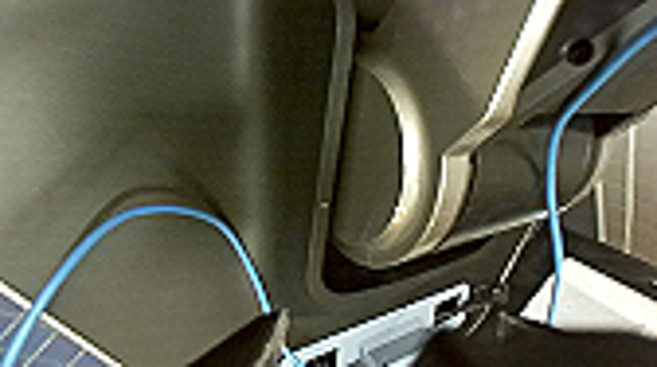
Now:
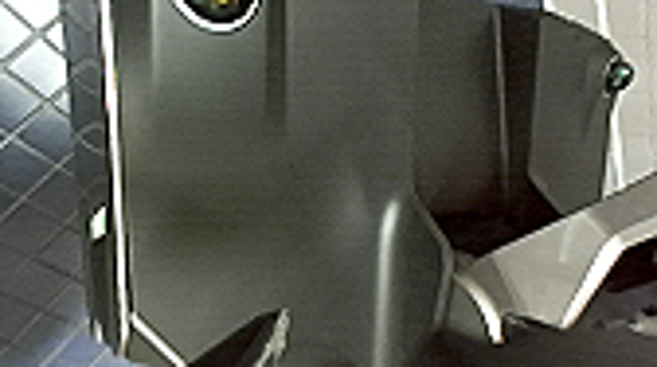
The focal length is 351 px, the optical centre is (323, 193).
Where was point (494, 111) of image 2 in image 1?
out of view
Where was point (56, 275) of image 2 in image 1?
out of view
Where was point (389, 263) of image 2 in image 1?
[257, 43]
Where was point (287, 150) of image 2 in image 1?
out of view
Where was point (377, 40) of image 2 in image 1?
out of view
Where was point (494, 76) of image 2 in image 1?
out of view
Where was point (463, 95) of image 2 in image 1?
out of view
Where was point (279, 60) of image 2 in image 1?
out of view
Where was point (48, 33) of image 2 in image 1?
out of view
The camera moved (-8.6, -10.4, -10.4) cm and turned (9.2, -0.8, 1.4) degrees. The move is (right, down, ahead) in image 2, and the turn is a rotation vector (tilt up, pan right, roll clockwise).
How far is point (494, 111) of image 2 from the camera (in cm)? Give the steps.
Match in image 1: out of view, so can't triangulate
Estimated depth ≈ 41.1 cm
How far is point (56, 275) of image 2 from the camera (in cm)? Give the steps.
Match in image 1: out of view, so can't triangulate
Estimated depth ≈ 44.0 cm
